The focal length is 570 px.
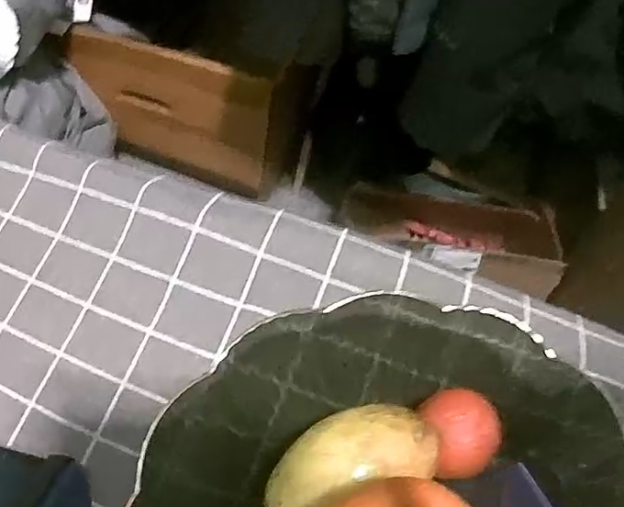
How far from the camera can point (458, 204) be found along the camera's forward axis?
0.741 m

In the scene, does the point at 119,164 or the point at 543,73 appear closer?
the point at 119,164

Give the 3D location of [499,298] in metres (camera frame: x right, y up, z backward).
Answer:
(0.114, -0.026, -0.330)

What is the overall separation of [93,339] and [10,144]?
0.157m

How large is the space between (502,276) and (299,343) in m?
0.450

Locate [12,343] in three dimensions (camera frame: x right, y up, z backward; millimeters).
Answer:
(-166, -47, -278)

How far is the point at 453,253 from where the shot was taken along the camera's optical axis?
0.651 meters

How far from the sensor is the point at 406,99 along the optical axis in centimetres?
49.5

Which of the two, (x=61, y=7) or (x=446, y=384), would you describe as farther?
(x=61, y=7)

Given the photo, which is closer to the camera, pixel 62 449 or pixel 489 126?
pixel 62 449

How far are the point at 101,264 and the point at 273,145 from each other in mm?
495

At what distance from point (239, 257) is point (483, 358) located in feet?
0.481

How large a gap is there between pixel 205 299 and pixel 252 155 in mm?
500

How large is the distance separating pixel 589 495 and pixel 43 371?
0.293m

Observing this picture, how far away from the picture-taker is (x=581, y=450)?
252mm

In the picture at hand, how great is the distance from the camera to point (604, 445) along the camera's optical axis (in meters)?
0.243

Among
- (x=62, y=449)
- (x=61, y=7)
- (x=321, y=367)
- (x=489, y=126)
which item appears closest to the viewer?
(x=62, y=449)

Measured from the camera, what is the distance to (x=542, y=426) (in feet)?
0.887

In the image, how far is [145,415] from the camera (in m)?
0.272

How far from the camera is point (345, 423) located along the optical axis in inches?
8.78

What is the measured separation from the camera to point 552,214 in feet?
2.554

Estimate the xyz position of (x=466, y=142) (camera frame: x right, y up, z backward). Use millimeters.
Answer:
(143, 104, -503)

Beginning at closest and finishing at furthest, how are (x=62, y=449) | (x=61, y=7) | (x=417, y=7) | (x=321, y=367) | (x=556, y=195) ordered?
(x=62, y=449)
(x=321, y=367)
(x=417, y=7)
(x=61, y=7)
(x=556, y=195)
